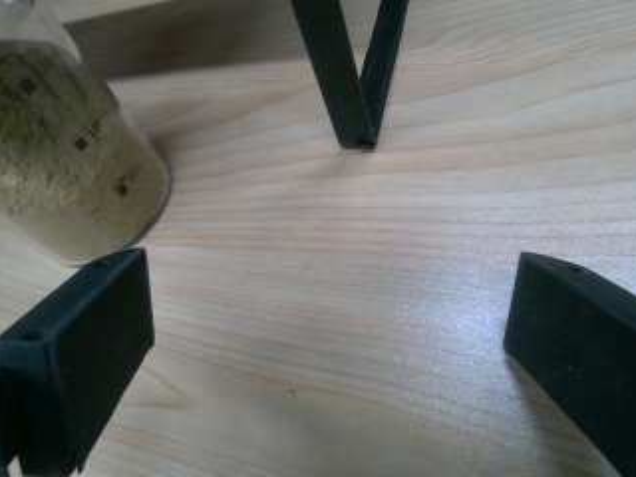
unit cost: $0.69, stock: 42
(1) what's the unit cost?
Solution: $0.69
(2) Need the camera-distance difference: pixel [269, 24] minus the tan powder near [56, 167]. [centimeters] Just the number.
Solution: 7.8
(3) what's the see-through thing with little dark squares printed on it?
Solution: a clear container of powder
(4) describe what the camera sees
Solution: A light wood-grain surface with a clear container of tan powder at the upper left, a dark V-shaped piece at the top, and black gripper fingers at both sides.
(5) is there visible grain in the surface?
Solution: yes, it's visible
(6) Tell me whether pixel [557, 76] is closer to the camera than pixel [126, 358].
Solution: no
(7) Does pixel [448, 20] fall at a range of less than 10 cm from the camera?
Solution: no
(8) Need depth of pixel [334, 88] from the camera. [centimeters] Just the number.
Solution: 11.4
